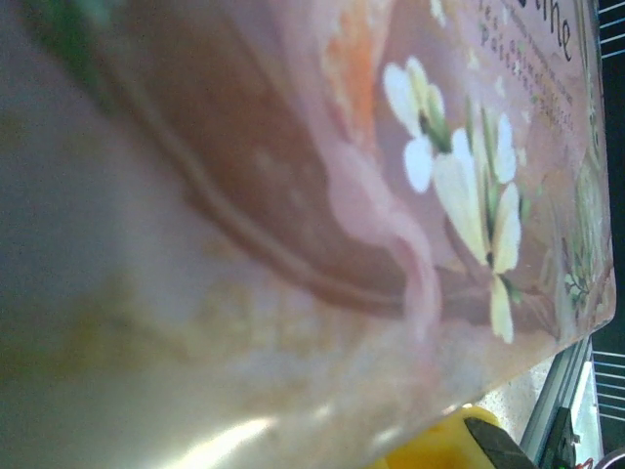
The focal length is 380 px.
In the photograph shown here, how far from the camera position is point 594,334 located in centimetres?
57.9

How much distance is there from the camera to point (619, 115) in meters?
0.497

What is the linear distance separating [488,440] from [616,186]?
2.011ft

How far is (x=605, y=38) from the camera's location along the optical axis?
487 mm

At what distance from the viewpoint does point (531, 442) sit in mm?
341

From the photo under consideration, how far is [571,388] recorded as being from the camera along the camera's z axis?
479 millimetres

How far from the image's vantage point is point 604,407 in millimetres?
594

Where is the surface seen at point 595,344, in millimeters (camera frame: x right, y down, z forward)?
(437, 171, 581)

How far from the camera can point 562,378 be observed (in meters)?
0.448

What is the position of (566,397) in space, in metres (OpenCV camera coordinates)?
(0.310, 0.198, 0.457)

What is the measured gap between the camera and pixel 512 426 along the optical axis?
1.010ft

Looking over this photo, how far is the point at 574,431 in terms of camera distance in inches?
18.70

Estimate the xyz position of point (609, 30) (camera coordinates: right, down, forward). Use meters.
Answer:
(0.381, -0.260, 0.483)
